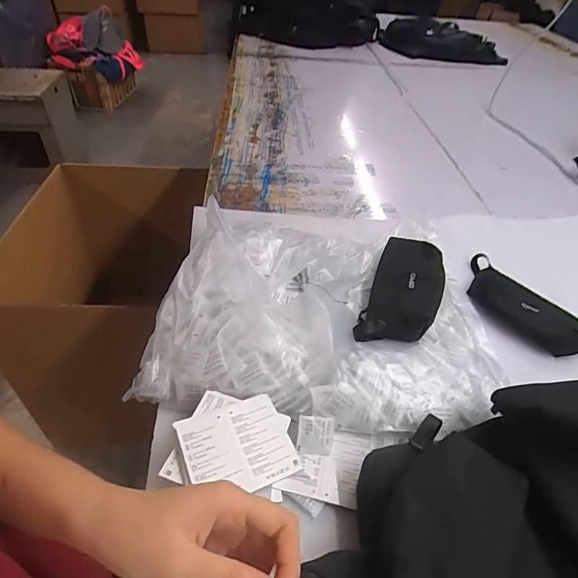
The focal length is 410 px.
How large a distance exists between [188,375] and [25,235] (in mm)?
1211

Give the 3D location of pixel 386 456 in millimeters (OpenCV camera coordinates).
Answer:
(99, 169, 417)

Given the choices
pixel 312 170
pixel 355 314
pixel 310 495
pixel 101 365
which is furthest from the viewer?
pixel 312 170

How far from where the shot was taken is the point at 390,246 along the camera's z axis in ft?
2.137

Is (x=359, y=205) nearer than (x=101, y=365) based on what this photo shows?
No

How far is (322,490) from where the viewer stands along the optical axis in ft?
1.381

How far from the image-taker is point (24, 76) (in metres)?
2.106

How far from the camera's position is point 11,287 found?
4.641ft

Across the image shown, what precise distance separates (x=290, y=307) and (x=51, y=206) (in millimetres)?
1157

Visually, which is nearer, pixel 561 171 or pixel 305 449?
pixel 305 449

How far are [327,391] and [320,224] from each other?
0.423 metres

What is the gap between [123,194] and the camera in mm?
1340

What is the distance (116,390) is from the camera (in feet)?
2.262

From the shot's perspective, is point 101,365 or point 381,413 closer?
point 381,413

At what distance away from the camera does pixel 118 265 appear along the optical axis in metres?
1.405

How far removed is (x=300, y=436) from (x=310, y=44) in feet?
5.675

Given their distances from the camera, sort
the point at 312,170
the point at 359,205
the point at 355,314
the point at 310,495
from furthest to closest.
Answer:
the point at 312,170, the point at 359,205, the point at 355,314, the point at 310,495

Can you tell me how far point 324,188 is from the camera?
91.7 cm

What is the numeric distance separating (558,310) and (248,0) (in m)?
1.919

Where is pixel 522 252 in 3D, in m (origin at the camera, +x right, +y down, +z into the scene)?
(0.435, -0.068, 0.766)

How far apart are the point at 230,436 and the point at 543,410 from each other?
0.305m

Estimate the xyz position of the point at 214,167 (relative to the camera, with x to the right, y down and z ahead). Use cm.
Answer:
(-17.0, -27.5, 93.8)

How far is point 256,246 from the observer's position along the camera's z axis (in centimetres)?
63.1
